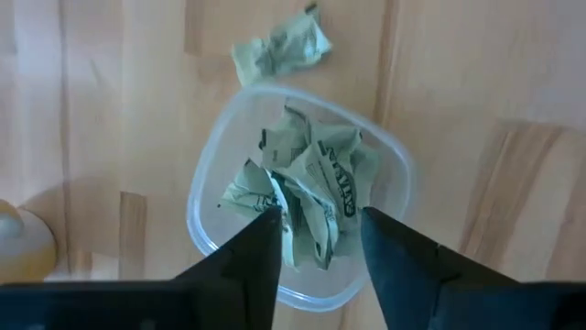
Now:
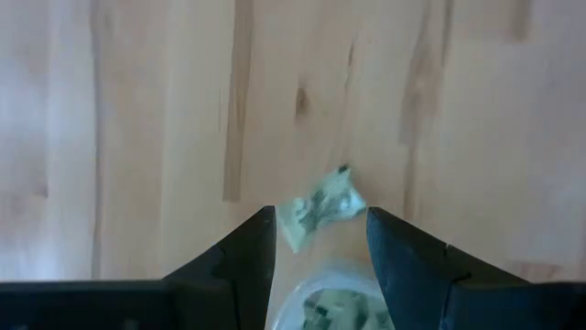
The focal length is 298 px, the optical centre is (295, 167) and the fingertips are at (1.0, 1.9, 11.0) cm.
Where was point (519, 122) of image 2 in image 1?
out of view
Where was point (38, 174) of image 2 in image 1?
out of view
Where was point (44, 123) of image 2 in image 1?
out of view
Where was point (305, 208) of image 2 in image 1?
[263, 47]
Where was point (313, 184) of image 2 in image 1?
[275, 24]
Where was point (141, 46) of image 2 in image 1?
out of view
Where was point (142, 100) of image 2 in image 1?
out of view
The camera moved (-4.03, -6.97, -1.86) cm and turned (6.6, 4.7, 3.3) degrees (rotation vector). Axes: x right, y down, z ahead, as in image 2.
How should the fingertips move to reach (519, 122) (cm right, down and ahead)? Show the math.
Match in image 1: out of view, so can't triangulate
Depth ≈ 17.4 cm
Right of the camera ≈ 13.3 cm
Down from the camera ≈ -2.7 cm
From the fingertips = (right, down, depth) − fingertips = (13.3, -2.7, 17.4) − (1.0, 1.9, 11.0) = (12.3, -4.6, 6.4) cm
Is that point where the fingertips would close? no
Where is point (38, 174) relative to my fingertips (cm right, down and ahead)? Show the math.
Match in image 1: out of view, so can't triangulate
Depth ≈ 21.3 cm
Right of the camera ≈ -18.7 cm
Down from the camera ≈ 0.5 cm
From the fingertips = (right, down, depth) − fingertips = (-18.7, 0.5, 21.3) − (1.0, 1.9, 11.0) = (-19.7, -1.4, 10.3) cm
Is that point where the fingertips would close? no
